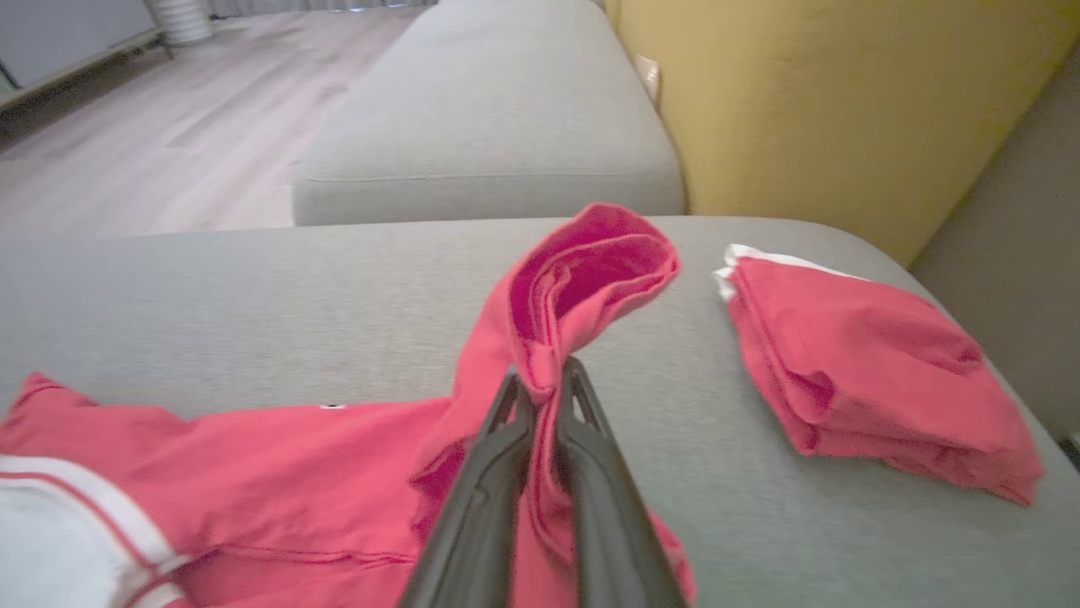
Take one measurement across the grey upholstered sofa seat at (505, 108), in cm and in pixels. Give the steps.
True size ≈ 49.4 cm
Edge pixels: (336, 113), (650, 104)
Size in pixels = √((650 − 336)² + (113 − 104)²) = 314 px
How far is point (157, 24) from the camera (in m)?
2.149
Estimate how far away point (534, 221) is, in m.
0.416
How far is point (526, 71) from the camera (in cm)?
71.5
